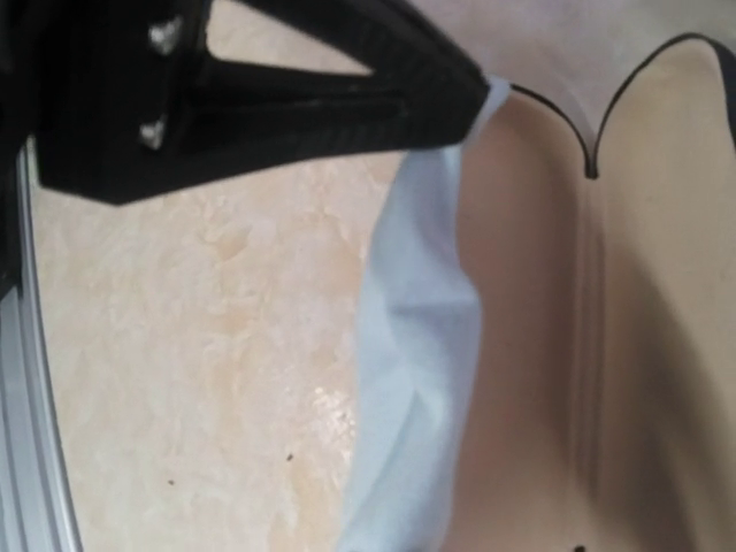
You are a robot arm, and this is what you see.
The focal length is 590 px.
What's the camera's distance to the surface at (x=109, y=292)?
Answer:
11.8in
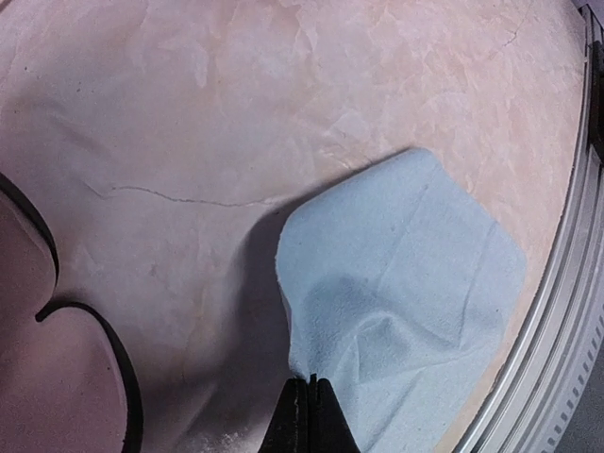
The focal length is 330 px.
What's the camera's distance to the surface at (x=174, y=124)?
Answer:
4.3in
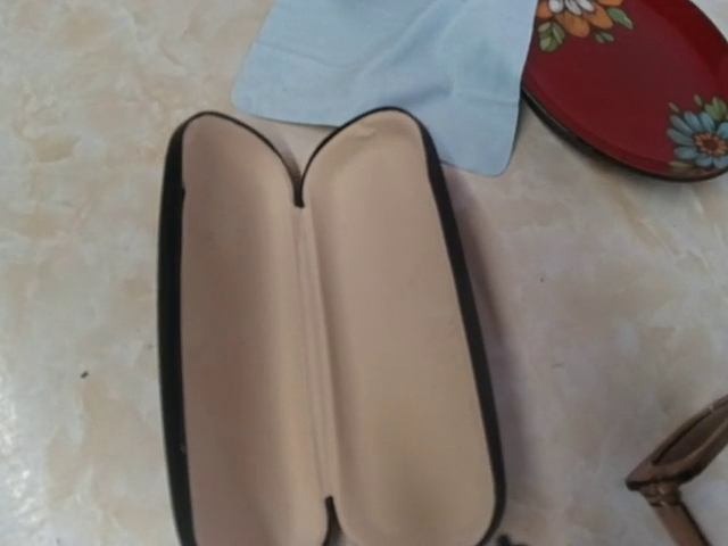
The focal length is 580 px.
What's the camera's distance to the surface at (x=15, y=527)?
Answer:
6.9in
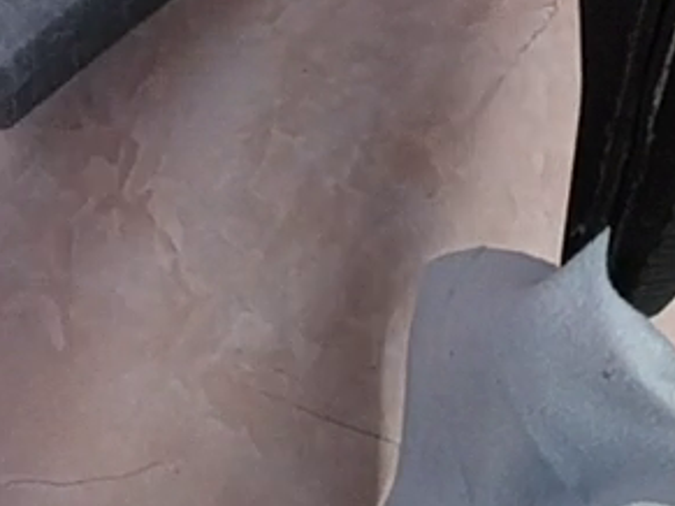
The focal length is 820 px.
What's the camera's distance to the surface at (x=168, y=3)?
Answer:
12.3in
